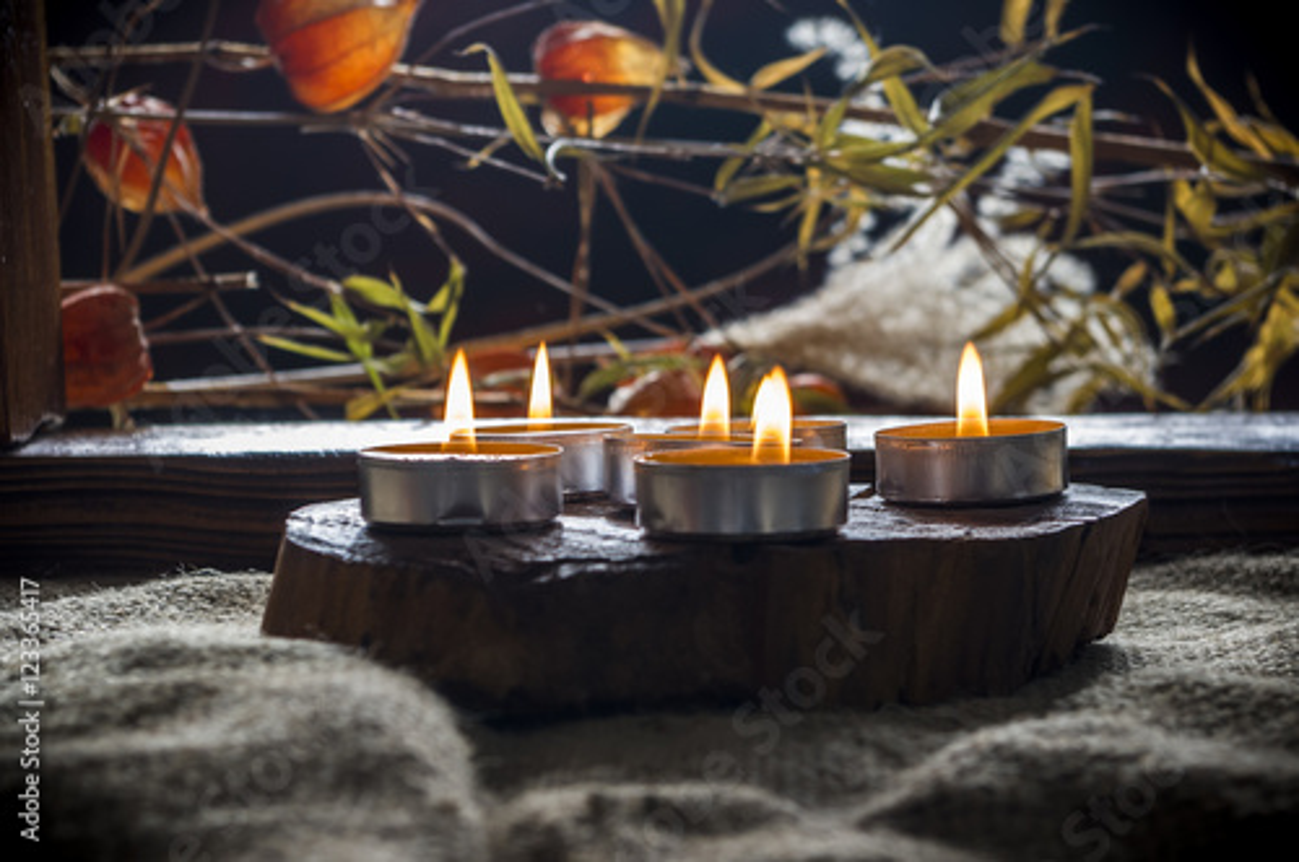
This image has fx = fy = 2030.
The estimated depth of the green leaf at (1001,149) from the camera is 18 inches.
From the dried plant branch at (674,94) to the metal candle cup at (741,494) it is 8 inches.
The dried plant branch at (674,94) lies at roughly 21 inches from the camera.
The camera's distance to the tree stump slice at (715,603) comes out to 14 inches.
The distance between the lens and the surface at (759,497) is 14 inches.
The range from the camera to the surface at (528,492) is 14 inches.
